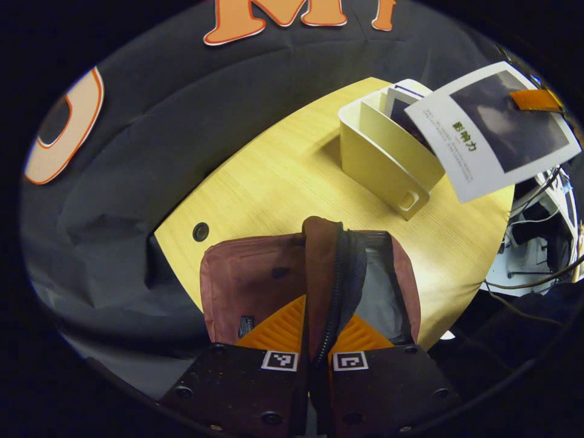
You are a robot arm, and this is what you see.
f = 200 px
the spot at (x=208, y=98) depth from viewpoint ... 0.313 meters
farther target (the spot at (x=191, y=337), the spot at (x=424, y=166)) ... the spot at (x=191, y=337)
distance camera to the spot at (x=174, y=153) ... 0.380 meters
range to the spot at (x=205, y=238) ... 0.497 meters
